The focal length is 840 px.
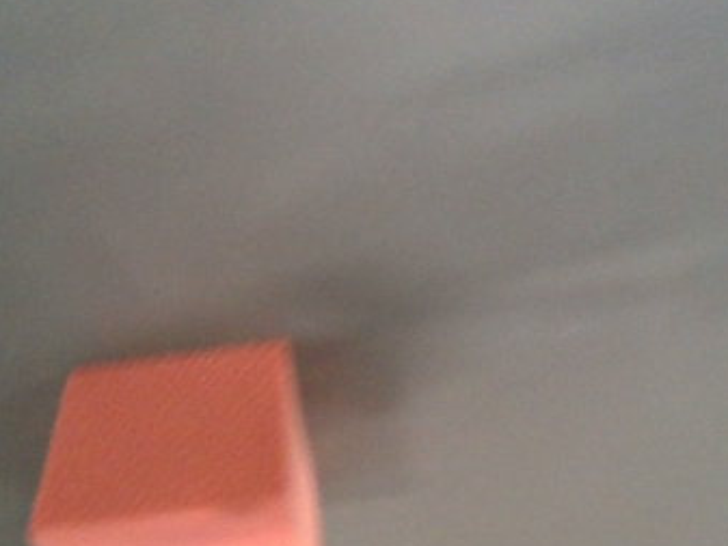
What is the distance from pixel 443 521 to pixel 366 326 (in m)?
0.087

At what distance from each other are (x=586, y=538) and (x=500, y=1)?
19.4 centimetres

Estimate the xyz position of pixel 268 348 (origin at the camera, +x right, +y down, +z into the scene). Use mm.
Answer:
(-26, 21, 228)

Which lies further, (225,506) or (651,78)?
(651,78)

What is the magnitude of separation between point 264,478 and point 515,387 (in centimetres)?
10.0

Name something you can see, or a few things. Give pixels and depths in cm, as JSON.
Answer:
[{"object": "orange block", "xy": [184, 510], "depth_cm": 17.9}]

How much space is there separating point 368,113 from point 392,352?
0.243ft

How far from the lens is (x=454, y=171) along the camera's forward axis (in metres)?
0.220

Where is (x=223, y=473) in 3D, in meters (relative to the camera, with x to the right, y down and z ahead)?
(-0.032, 0.045, 0.188)

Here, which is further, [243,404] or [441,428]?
[441,428]

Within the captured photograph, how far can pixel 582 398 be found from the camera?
0.859 ft

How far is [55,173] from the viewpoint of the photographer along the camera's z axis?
0.695 feet

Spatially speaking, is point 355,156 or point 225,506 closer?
point 225,506

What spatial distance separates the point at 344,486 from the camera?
27.2 cm

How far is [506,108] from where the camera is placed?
0.212m

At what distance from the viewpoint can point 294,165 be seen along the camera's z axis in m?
0.216

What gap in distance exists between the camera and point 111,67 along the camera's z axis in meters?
0.199

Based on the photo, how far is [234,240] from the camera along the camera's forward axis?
22.5 cm
